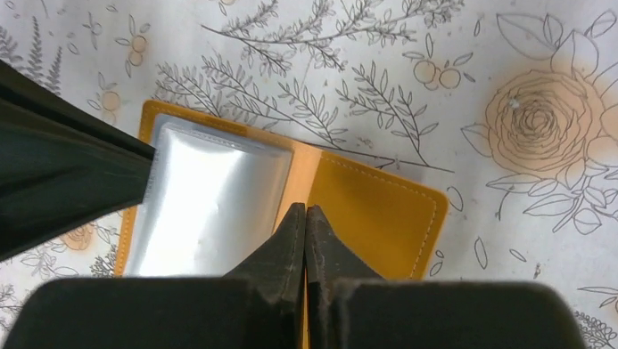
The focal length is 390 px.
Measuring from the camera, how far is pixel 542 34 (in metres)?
0.144

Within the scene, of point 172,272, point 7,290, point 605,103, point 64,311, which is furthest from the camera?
point 7,290

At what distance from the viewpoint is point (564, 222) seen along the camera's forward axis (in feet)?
0.485

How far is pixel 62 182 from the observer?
5.66 inches

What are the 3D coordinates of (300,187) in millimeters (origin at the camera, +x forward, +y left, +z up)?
(178, 4, -6)

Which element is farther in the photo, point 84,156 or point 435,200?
point 435,200

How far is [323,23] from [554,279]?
0.143m

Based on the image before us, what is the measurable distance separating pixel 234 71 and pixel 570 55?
14.2cm

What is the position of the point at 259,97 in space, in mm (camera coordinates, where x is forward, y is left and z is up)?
(185, 24, 37)

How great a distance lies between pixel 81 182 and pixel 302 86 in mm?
100

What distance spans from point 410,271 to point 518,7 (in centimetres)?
11.5

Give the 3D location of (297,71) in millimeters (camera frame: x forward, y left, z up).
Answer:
(177, 5, 48)

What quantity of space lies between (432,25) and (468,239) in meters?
0.090

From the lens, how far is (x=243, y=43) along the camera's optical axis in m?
0.185

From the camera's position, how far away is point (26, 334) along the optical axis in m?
0.031

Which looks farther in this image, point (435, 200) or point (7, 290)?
point (7, 290)

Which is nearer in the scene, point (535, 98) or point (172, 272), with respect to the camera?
point (535, 98)

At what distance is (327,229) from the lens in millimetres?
114

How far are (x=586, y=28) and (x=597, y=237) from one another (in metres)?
0.078

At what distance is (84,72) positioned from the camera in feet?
0.719

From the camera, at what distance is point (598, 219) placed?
0.144m

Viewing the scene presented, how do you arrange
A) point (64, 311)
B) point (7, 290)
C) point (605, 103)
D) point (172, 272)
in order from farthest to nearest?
point (7, 290) > point (172, 272) > point (605, 103) > point (64, 311)

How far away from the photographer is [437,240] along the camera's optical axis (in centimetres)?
16.4
